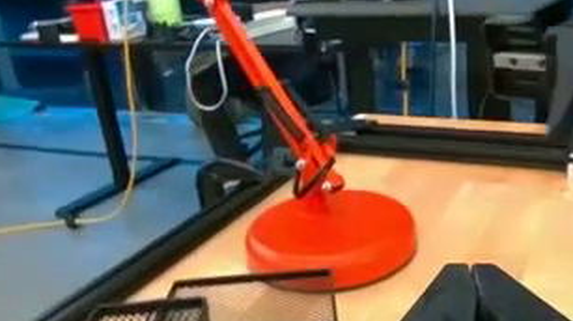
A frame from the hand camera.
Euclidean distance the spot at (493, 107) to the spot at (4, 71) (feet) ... 14.7
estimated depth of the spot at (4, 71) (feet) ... 15.7
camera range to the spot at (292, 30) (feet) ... 7.2
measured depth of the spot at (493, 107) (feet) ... 3.2
